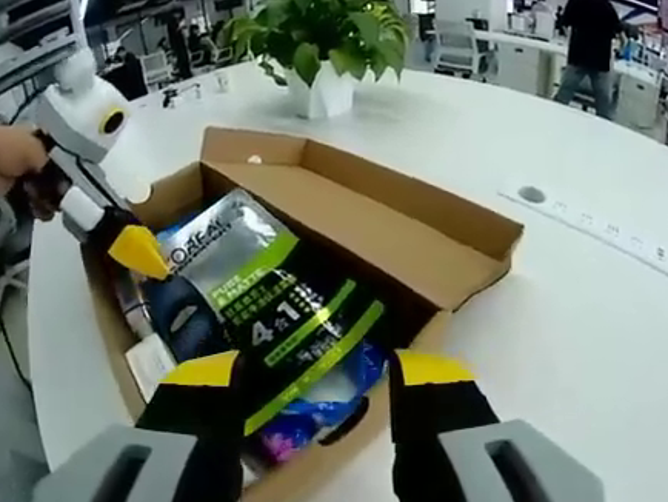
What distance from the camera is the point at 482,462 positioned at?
48mm

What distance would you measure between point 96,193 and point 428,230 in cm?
29.1

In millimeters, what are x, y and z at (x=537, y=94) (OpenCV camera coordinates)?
(1884, -1338, 2263)

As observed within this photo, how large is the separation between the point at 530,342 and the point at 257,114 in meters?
0.727

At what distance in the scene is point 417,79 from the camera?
887mm

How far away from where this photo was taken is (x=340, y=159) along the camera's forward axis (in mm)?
384

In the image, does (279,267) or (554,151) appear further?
(554,151)

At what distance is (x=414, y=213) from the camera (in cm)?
32.9

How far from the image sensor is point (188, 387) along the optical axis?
82 millimetres

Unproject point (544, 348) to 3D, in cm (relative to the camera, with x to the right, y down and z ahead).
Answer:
(17.1, 8.5, 21.7)

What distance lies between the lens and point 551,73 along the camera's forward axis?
2276mm

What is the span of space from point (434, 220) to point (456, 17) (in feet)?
17.986

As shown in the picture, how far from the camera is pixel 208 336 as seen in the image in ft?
0.631

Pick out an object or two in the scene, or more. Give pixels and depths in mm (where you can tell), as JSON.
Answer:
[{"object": "brown cardboard shoe box", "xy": [376, 211]}, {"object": "round cable port", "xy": [530, 196]}, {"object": "white table", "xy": [622, 358]}, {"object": "potted plant", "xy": [317, 42], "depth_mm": 492}]

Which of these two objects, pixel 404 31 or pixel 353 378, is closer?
pixel 353 378

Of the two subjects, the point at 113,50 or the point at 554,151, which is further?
the point at 113,50

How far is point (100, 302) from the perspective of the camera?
0.628ft

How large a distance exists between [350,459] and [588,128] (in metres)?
0.805
